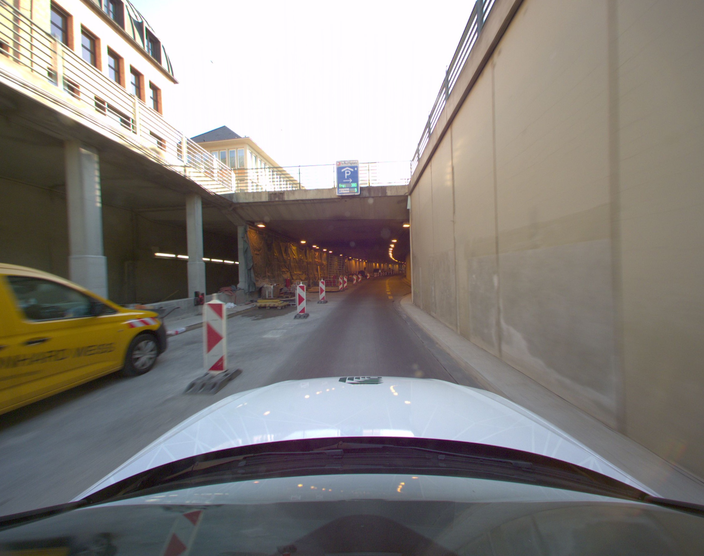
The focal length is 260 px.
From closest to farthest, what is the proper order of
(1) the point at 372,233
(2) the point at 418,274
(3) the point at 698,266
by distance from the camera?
(3) the point at 698,266, (2) the point at 418,274, (1) the point at 372,233

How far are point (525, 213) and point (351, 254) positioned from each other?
42.5m

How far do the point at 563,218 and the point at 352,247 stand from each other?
29399 mm

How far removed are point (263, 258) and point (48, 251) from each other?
8868 millimetres

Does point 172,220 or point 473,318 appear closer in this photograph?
point 473,318

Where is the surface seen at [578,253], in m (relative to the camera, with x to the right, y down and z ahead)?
(2.25, -0.23, 2.68)

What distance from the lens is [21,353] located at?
8.93ft

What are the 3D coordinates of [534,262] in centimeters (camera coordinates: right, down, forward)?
(227, -18, 336)

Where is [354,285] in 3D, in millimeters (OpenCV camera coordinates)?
(-223, 1027, 29333)

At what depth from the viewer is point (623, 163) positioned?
2.19m

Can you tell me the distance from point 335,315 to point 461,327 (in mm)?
4967

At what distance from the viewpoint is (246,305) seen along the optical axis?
1330 centimetres

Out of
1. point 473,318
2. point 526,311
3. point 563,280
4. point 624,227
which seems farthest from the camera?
point 473,318

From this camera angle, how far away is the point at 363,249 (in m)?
34.4

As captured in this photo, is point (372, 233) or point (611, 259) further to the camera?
point (372, 233)

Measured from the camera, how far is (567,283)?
2.83 m

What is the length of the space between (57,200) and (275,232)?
34.7 ft

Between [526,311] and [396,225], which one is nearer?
[526,311]

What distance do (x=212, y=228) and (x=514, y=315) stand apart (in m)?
18.1

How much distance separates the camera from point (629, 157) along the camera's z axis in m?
2.13

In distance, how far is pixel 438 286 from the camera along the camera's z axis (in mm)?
7852

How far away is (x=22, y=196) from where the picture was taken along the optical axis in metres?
8.84

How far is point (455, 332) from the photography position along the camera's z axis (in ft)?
20.9
